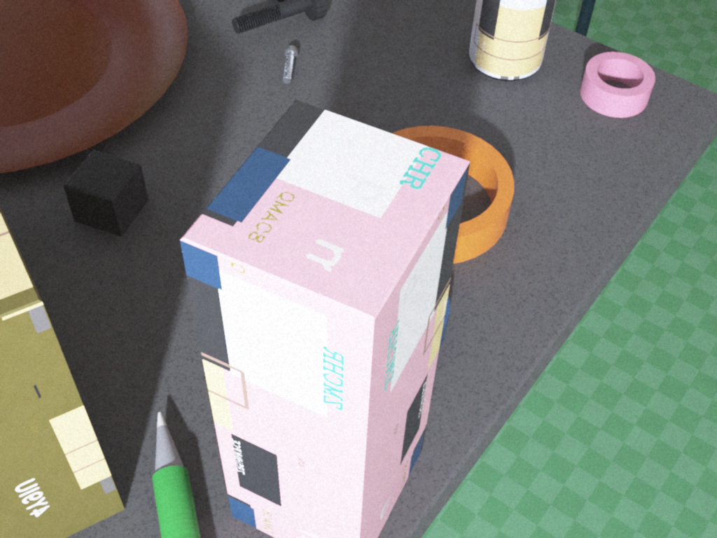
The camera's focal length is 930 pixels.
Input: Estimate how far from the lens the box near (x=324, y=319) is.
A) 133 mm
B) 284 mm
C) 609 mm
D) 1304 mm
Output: B)
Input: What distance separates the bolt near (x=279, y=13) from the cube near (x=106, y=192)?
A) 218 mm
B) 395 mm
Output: A)
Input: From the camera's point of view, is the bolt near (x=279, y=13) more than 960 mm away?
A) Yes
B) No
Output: B)
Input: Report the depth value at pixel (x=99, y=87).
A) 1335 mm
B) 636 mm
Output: B)
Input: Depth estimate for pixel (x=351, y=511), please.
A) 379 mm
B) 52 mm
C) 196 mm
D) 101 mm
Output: A)
